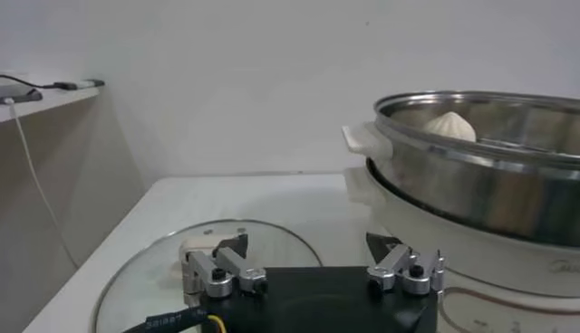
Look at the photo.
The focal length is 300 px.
The steamer at (x=480, y=186) sits 24 centimetres from the camera.
The surface at (x=512, y=132) is at a depth of 43 centimetres.
Of the surface at (x=541, y=313) and the surface at (x=179, y=52), the camera is closer to the surface at (x=541, y=313).
For the surface at (x=410, y=20) versus the surface at (x=147, y=140), the deeper object is the surface at (x=147, y=140).
